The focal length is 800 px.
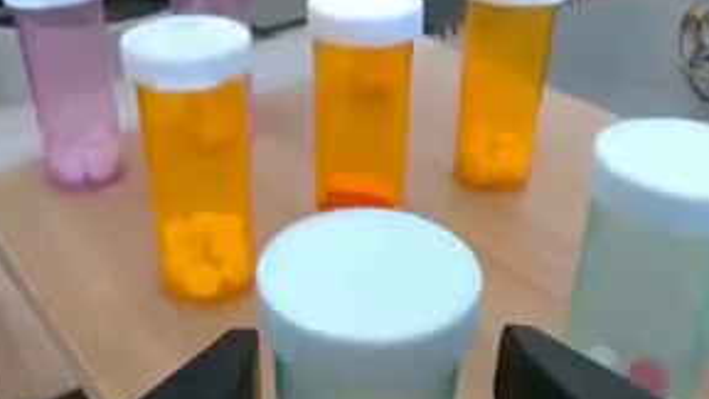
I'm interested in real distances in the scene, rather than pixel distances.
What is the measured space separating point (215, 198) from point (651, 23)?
343.7 cm

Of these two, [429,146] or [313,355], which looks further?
[429,146]

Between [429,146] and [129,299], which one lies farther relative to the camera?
[429,146]

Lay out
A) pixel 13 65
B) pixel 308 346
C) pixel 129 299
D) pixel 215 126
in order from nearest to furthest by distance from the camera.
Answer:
pixel 308 346 → pixel 215 126 → pixel 129 299 → pixel 13 65

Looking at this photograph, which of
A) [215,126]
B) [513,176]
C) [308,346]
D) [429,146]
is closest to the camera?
[308,346]

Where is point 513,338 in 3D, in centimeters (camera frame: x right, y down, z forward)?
(2.0, 1.8, 10.2)

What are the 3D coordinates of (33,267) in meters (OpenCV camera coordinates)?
(-0.081, 0.017, 0.194)

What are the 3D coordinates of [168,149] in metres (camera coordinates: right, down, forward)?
(-0.039, -0.010, 0.164)

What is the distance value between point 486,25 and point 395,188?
4.8 cm

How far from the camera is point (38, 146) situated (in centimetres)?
24.7

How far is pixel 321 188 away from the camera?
0.670 ft

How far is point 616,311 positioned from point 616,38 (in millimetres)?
3237

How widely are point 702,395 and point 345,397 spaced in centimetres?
10.4

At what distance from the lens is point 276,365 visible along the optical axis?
0.308 ft

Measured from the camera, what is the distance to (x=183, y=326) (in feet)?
0.581

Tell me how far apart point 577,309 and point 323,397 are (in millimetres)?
63

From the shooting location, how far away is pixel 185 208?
0.173 meters

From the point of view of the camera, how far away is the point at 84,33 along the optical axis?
0.678 ft

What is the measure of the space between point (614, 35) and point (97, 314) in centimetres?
324.7

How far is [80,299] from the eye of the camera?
184mm

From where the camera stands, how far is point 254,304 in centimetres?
18.5

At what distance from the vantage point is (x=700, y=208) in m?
0.111

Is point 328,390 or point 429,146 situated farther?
point 429,146
